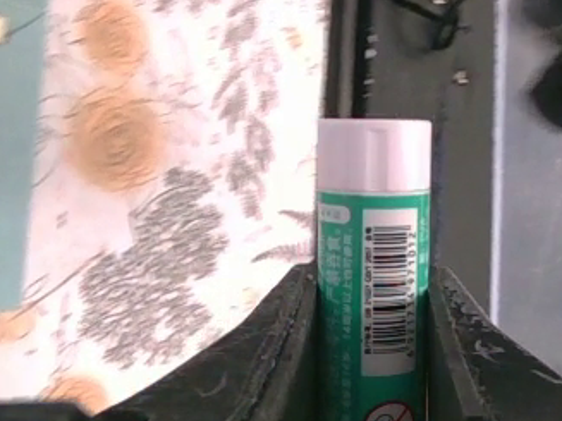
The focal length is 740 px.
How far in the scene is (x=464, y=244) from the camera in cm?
44.5

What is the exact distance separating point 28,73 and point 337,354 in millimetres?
201

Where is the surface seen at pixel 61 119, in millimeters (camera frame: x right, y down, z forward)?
(-81, -34, 290)

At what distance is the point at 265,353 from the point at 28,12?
0.735ft

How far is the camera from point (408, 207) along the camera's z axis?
0.117 metres

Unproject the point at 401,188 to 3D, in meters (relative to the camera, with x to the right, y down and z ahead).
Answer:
(0.019, -0.004, 0.117)

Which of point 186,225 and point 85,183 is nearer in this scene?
point 85,183

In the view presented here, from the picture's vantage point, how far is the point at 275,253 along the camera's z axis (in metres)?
0.354

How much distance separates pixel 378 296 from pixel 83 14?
22.0 centimetres

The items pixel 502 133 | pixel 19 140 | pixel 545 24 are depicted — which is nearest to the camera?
pixel 545 24

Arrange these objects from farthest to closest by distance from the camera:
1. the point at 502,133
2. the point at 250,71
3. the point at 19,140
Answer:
the point at 502,133 > the point at 250,71 > the point at 19,140

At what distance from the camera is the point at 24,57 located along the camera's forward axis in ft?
0.922

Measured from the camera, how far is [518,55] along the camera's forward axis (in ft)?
1.618

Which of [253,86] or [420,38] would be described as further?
[420,38]

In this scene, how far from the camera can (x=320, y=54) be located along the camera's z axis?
0.379 m

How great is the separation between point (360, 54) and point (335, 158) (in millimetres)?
292

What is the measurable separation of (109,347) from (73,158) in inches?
2.91

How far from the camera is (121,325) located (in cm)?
30.2

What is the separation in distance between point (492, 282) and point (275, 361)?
393 mm

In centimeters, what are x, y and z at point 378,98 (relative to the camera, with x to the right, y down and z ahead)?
(5.5, -6.1, 40.2)

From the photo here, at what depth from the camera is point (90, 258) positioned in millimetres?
295

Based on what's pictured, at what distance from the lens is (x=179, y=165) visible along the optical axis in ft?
1.055
